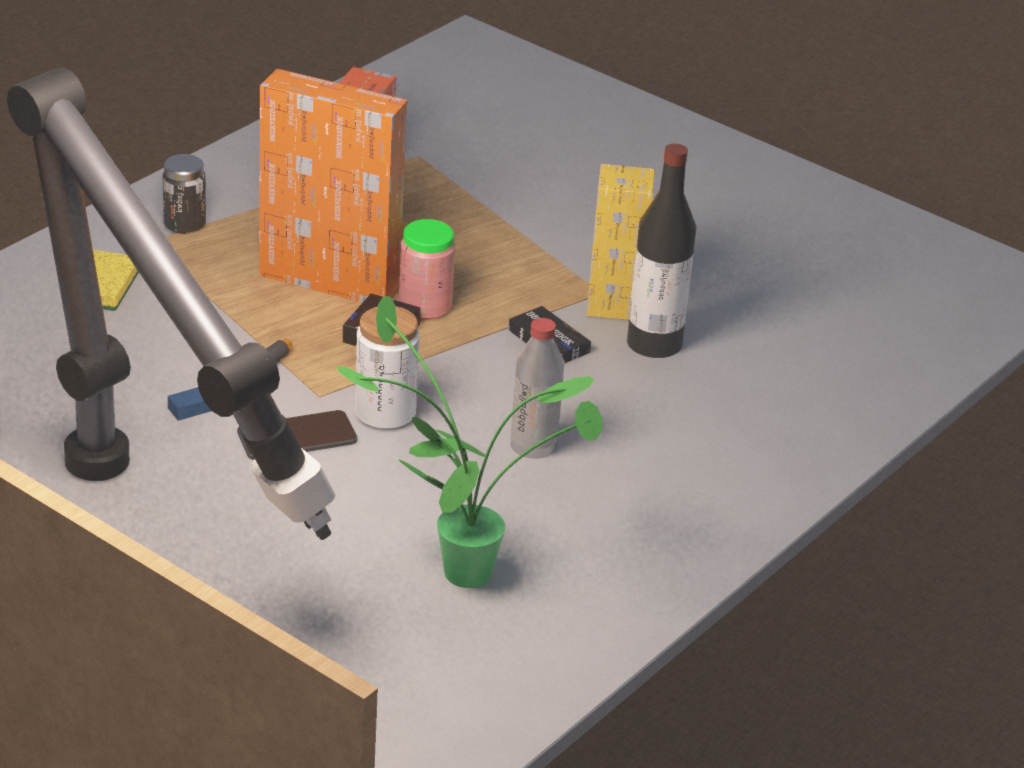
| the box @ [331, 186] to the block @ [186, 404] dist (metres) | 0.37 |
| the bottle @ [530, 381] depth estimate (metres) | 3.13 |
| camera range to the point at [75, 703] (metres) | 2.71 |
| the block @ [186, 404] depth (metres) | 3.21 |
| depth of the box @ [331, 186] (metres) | 3.37 |
